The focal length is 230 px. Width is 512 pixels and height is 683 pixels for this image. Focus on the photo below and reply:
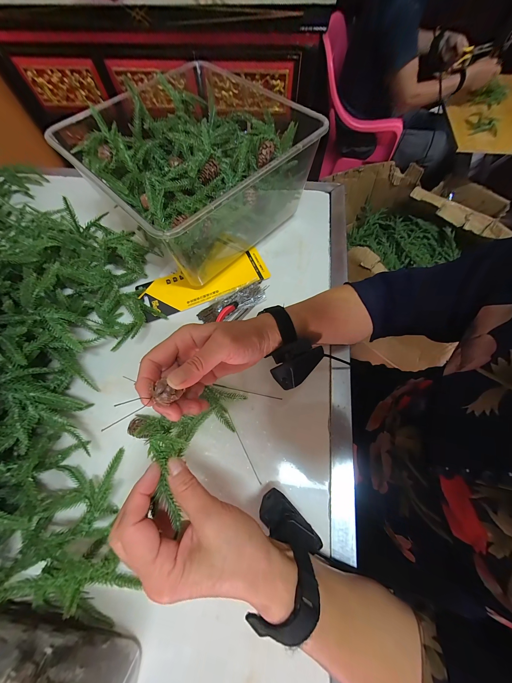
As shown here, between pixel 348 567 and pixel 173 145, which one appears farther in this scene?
pixel 173 145

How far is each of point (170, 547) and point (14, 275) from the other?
16.09 inches

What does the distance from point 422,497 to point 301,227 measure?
1.511 feet

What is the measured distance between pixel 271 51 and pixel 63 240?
708mm

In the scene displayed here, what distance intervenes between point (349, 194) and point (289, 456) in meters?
1.118

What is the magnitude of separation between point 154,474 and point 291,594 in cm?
13.9

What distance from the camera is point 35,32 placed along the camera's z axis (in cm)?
60.4

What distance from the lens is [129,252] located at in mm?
368

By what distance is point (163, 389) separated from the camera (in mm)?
187

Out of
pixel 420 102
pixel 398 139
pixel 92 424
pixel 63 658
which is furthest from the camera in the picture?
pixel 398 139

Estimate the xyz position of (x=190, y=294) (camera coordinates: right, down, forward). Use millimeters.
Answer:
(-110, -78, 390)

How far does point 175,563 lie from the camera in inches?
6.22

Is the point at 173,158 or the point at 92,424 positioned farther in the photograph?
the point at 173,158

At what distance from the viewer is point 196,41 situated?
60.3 centimetres

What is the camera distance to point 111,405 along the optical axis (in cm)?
32.8

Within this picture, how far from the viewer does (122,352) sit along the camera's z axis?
0.358 meters

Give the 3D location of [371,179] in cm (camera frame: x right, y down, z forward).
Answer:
(47.2, -66.3, 94.8)

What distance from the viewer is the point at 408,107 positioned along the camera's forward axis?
932 millimetres

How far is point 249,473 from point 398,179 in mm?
1212

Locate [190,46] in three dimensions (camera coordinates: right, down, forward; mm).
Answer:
(-167, -756, 593)

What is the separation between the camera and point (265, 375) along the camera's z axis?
13.33 inches

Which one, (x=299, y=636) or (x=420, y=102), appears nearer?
(x=299, y=636)

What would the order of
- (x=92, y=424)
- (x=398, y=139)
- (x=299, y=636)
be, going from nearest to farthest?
1. (x=299, y=636)
2. (x=92, y=424)
3. (x=398, y=139)
